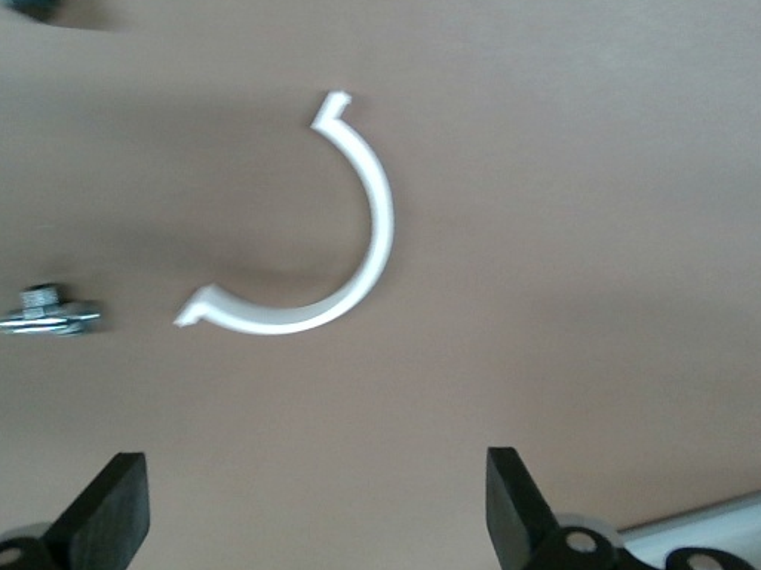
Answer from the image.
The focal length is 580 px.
Side of the spot seen at (48, 313) with respect to the end effector: left or right? Answer: left
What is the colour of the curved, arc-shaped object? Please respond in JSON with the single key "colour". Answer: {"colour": "white"}
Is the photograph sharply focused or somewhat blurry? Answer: The photograph is somewhat blurry.
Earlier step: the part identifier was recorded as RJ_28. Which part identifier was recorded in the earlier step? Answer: RJ_28
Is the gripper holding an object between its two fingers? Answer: No, it is not.
